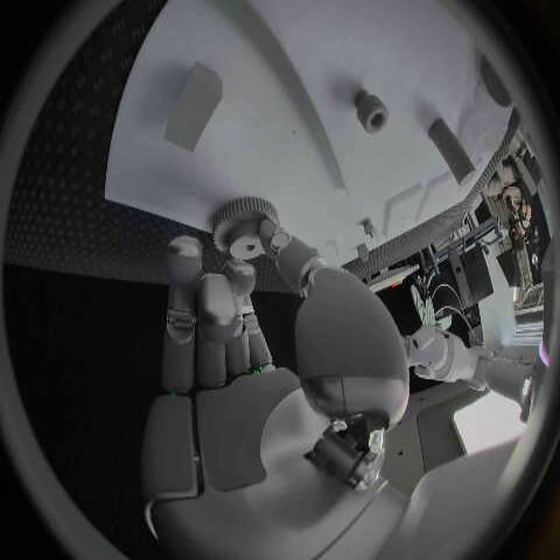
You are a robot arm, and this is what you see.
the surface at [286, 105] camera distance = 6.1 cm.
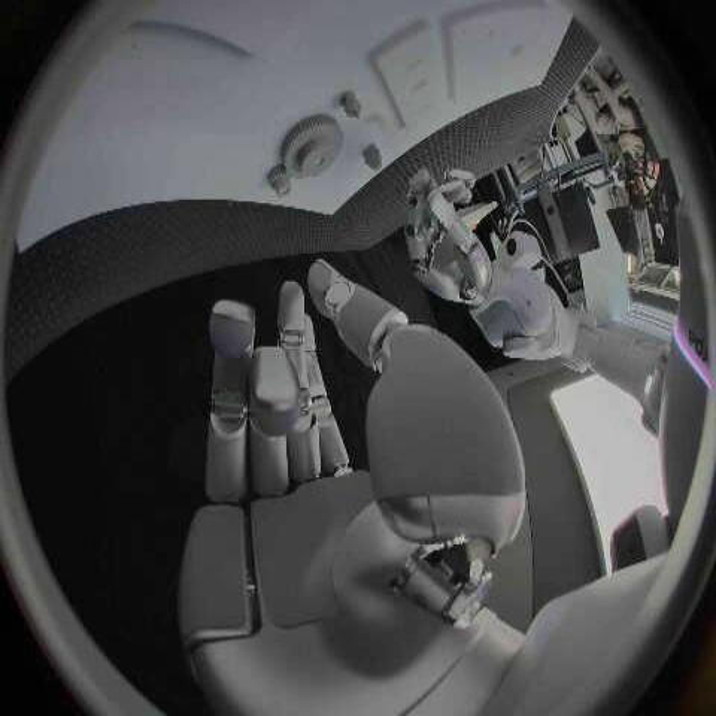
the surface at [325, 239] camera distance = 43.4 cm.
